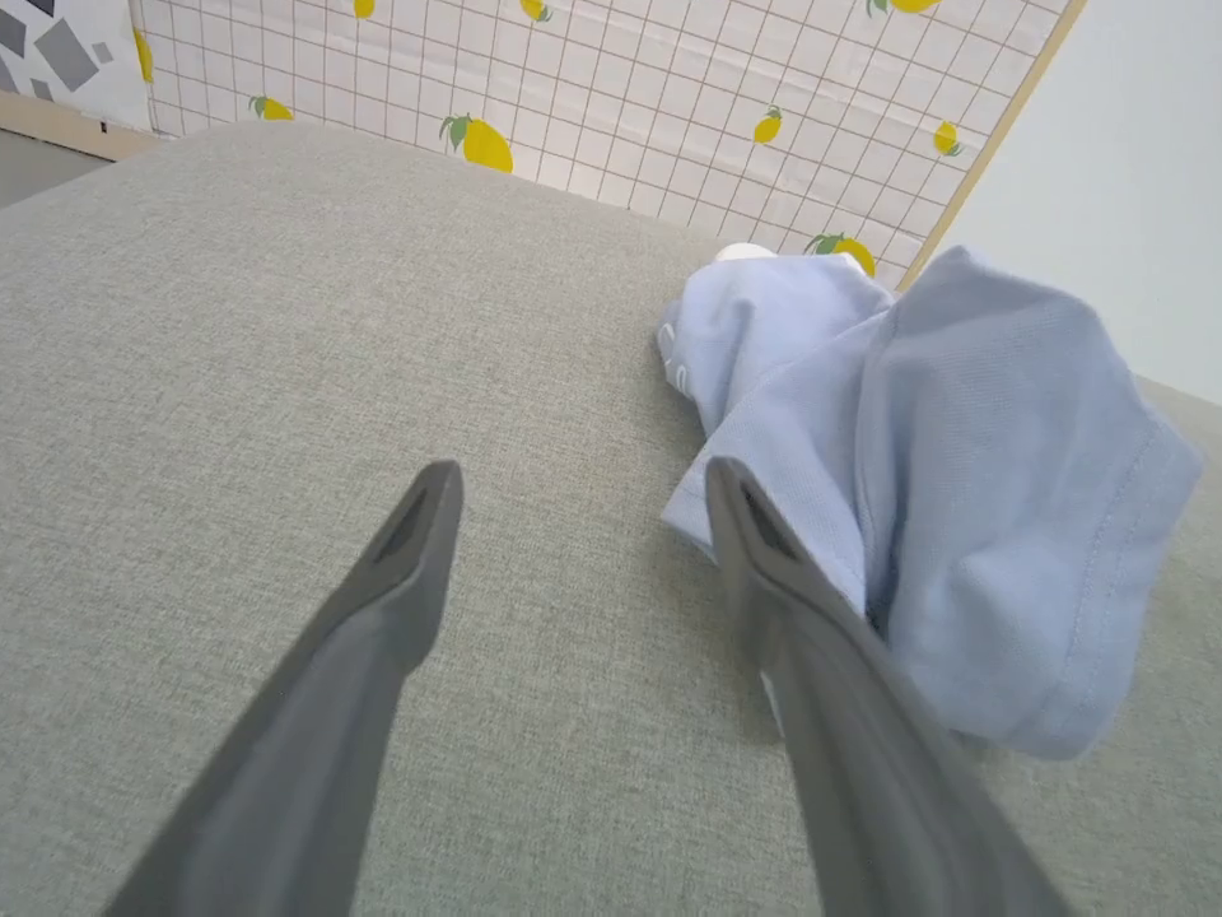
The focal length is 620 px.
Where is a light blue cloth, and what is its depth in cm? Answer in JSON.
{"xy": [937, 422], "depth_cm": 16.8}
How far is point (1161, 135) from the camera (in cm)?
84.5
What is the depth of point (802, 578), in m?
0.078
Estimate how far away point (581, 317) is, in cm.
30.8
